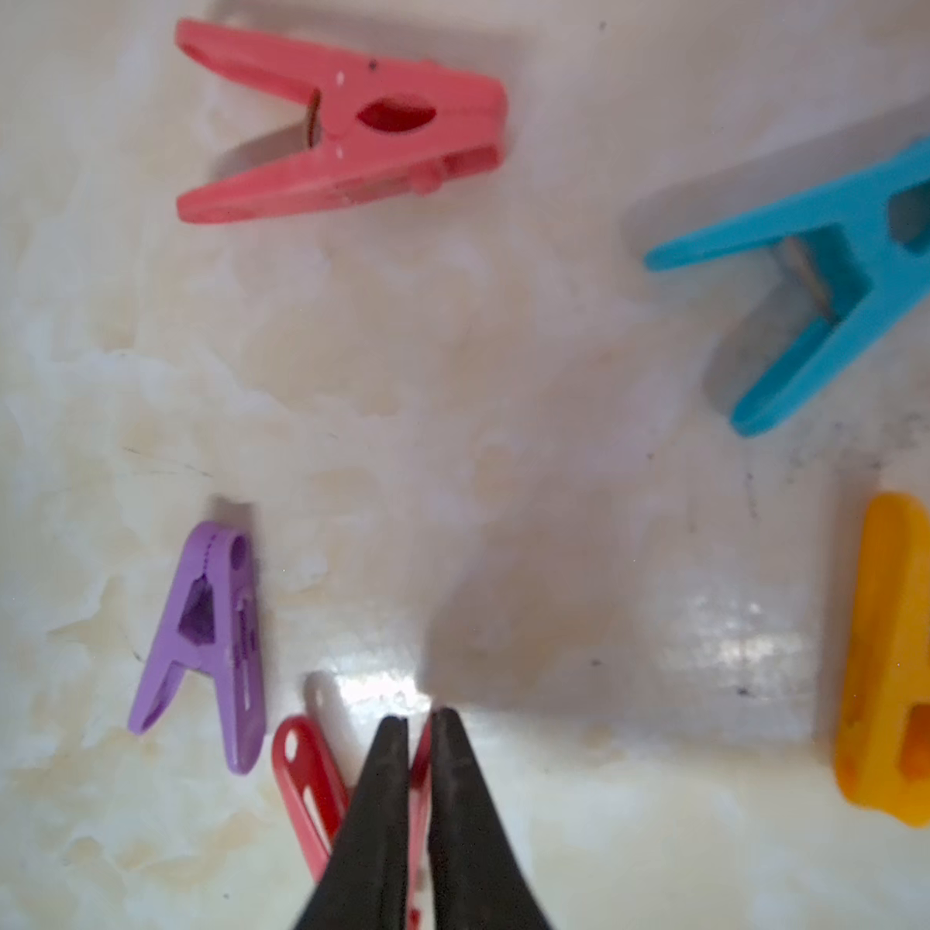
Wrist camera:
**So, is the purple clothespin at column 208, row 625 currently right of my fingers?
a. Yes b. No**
b. No

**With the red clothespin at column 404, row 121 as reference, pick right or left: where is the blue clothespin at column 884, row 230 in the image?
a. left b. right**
b. right

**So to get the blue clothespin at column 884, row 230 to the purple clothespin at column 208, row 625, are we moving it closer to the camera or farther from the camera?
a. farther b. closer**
a. farther

